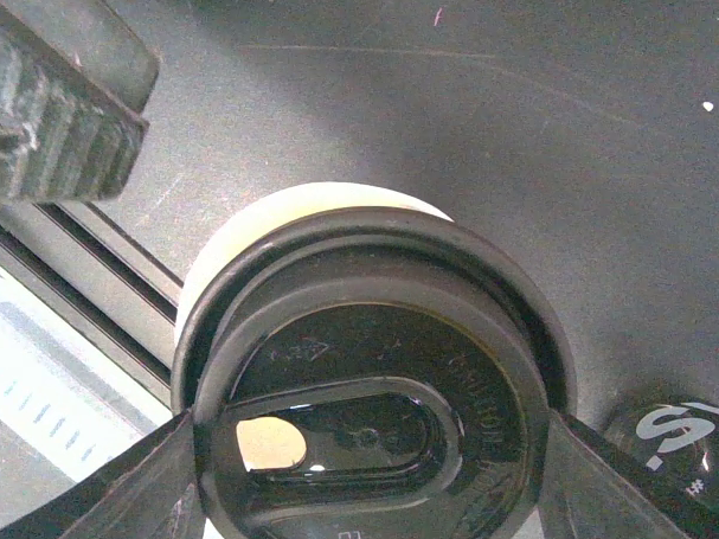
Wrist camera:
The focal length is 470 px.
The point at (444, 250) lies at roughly 9.4 centimeters from the camera.
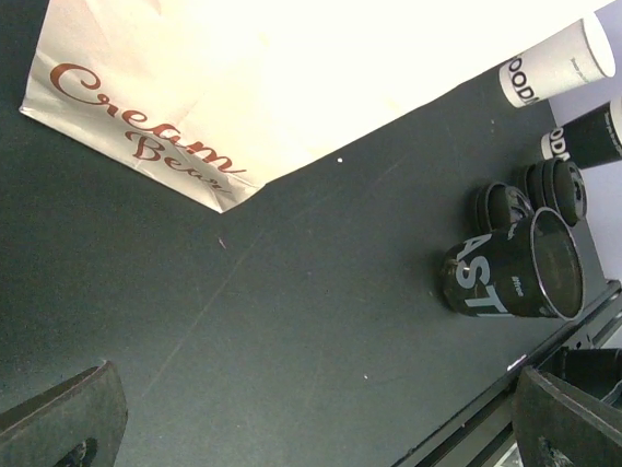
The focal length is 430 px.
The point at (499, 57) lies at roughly 12.7 centimeters from the camera.
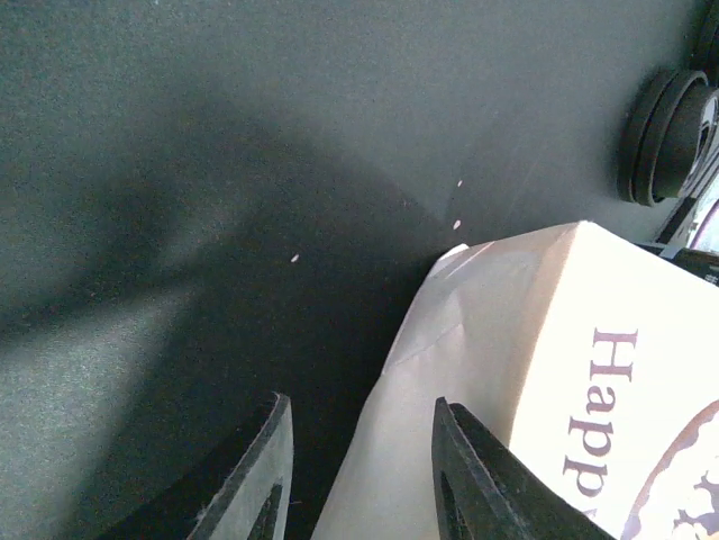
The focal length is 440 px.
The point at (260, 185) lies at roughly 11.1 centimeters from the camera.
